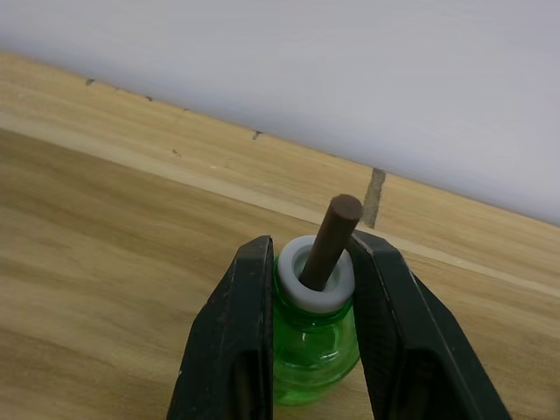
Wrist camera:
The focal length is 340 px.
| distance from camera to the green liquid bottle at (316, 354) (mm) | 91 |
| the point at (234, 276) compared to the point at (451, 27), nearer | point at (234, 276) |
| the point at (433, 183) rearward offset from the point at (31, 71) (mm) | 45 |
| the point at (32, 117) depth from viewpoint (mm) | 164 |
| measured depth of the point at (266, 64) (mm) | 193 |
